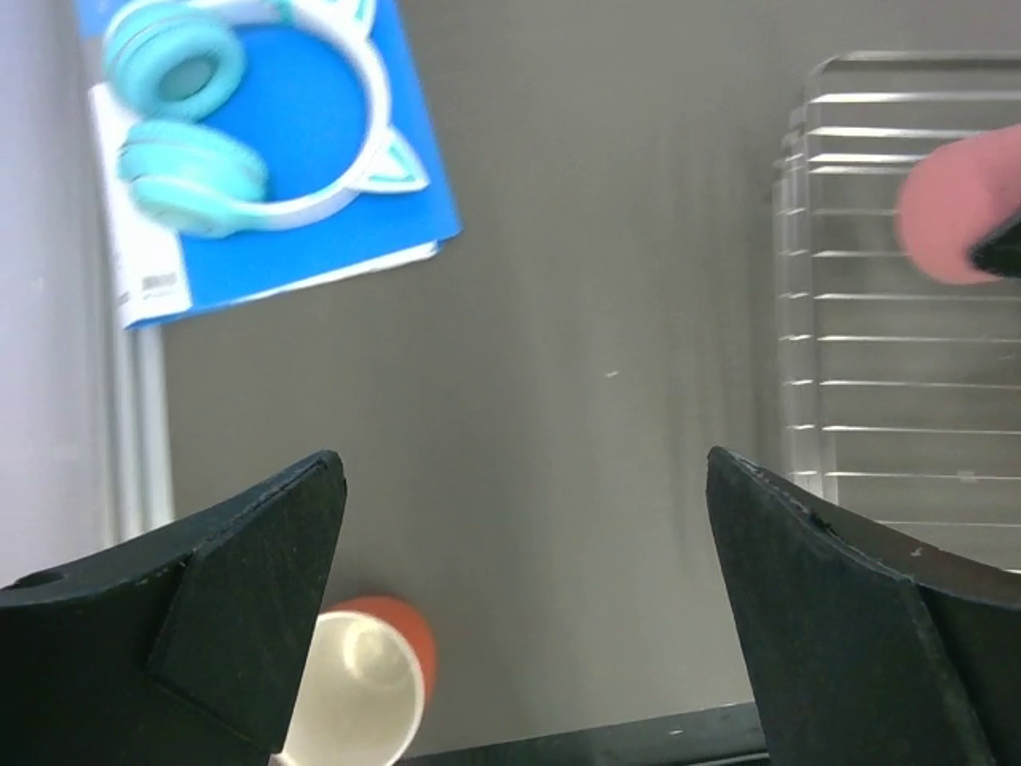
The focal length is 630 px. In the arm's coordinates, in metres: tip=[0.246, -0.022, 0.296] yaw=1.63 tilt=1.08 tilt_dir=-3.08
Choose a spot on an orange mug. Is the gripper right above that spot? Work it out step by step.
Orange mug: at (370, 666)
Going straight down, the gripper lands at: (533, 499)
Gap right in the picture ≈ -0.092 m
Gap up in the picture ≈ -0.095 m
Picture right, in the arm's axes = (cos(yaw), sin(yaw)) = (cos(1.63), sin(1.63)) = (-0.059, 0.998)
Picture up, in the arm's axes = (-sin(yaw), cos(yaw)) = (-0.998, -0.059)
Move = gap right * picture right + gap up * picture up = -0.092 * (-0.059, 0.998) + (-0.095) * (-0.998, -0.059) = (0.100, -0.086) m
Target = tip + move = (0.246, -0.022) + (0.100, -0.086) = (0.346, -0.108) m
Length of the move = sqrt(0.100^2 + (-0.086)^2) = 0.132 m
Lined up (within 0.02 m)? 0.132 >= 0.02, so no
